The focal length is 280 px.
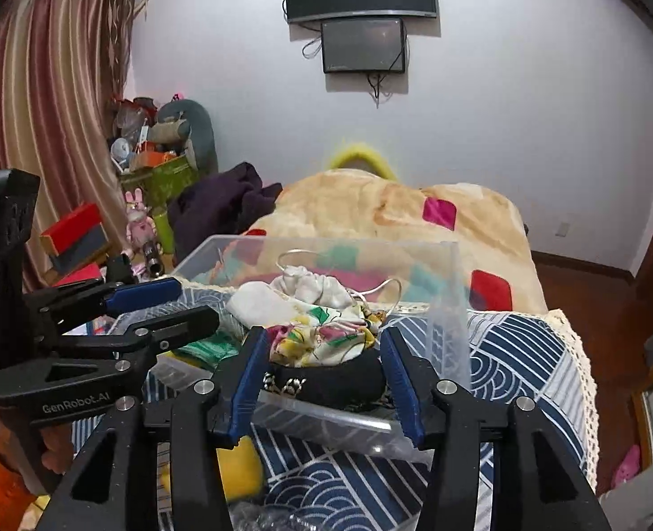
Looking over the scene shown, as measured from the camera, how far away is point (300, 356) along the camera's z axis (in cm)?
13.4

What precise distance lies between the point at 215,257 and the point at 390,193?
0.506m

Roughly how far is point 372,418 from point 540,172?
1.593 meters

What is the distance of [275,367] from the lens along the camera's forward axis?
0.133 metres

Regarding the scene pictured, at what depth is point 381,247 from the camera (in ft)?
0.783

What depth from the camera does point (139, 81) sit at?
4.419 ft

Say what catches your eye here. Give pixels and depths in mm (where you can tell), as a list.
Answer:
- clear plastic bin (447, 292)
- black band (326, 383)
- crinkled plastic wrapper (277, 530)
- floral scrunchie (326, 338): 138 mm

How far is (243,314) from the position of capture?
21.0cm

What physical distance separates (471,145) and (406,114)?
1.201ft

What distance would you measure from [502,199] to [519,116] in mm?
810

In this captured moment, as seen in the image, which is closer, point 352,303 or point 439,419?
point 439,419

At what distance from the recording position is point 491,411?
6.6cm

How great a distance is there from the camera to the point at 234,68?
1227 mm

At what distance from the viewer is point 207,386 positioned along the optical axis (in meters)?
0.074

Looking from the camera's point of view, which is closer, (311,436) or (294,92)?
(311,436)

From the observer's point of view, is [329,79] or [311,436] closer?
[311,436]

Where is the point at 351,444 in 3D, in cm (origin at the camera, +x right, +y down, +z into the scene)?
(1.5, 10.7, 14.1)

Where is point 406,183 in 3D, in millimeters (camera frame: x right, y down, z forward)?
(427, -439, 1390)
